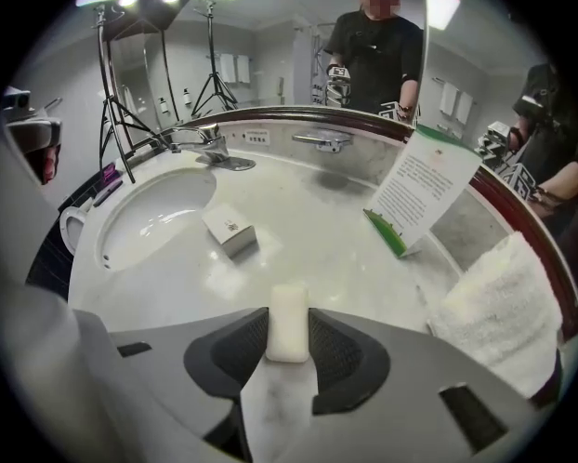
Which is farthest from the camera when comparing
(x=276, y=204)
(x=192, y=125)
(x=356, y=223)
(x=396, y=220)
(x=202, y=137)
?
(x=192, y=125)

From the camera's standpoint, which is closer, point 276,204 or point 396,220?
point 396,220

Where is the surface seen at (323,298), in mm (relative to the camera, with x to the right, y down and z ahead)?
(33, 63, 121)

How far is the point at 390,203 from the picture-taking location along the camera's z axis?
160 mm

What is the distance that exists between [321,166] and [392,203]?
0.20m

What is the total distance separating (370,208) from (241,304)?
21.2 cm

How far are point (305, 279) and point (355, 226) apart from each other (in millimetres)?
109

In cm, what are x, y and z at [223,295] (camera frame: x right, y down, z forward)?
(-6.5, 6.3, 12.3)

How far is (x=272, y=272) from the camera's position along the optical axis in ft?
0.46

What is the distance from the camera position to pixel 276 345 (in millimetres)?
93

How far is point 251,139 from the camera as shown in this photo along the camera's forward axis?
377mm

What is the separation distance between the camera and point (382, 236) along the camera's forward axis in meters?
0.17

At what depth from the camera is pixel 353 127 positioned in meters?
0.22

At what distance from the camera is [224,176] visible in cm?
30.8

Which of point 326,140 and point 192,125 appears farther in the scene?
point 192,125

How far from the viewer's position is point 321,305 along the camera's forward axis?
11.7 cm

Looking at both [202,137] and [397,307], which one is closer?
[397,307]

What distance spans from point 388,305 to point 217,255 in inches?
7.70

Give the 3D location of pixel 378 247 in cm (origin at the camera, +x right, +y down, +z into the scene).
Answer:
(11.5, 2.0, 16.0)

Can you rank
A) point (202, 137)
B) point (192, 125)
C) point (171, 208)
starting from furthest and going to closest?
point (192, 125) → point (171, 208) → point (202, 137)

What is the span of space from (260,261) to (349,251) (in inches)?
4.12

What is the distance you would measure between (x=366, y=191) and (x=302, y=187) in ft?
0.42

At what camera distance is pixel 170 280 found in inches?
5.11
